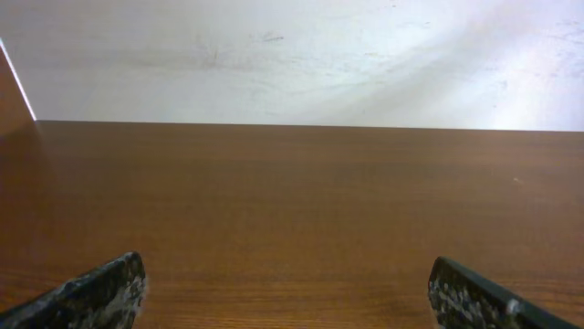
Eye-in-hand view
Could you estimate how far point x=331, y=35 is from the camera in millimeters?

538 mm

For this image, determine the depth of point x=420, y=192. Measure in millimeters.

425 mm

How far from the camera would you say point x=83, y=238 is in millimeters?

335 mm

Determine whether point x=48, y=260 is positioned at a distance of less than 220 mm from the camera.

no

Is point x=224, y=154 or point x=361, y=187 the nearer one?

point x=361, y=187

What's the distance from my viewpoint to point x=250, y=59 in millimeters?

563 mm

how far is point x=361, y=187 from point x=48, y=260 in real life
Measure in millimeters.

384 mm

